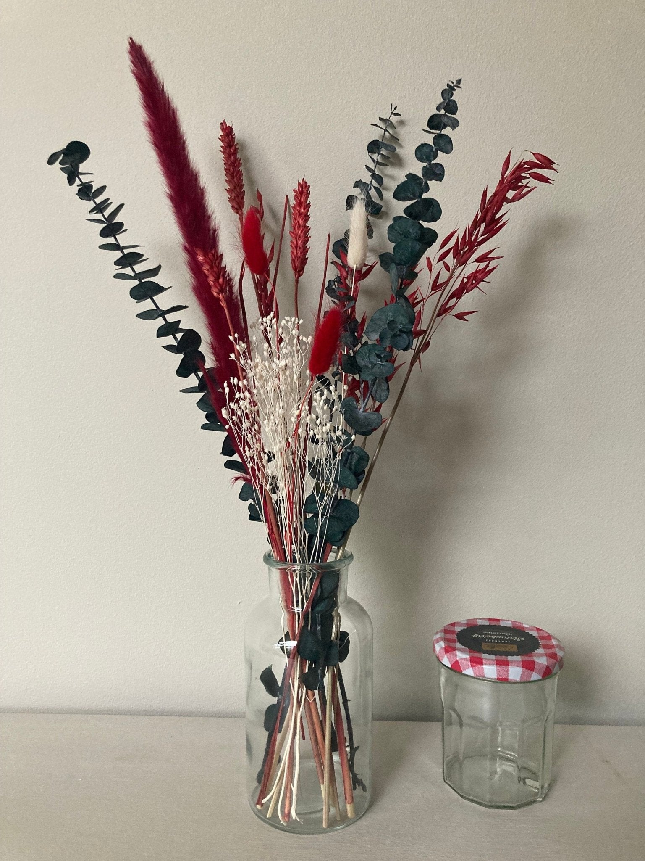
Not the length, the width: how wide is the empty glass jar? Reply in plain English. Around 6.9 cm, I'd say.
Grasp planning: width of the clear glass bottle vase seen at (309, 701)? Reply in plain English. I'd put it at 7.5 cm.
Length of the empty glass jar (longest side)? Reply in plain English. About 11.8 cm, I think.
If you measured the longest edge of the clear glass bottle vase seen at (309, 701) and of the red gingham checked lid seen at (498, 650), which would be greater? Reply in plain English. The clear glass bottle vase wins.
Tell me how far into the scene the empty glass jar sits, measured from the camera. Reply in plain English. Its depth is about 69.7 cm.
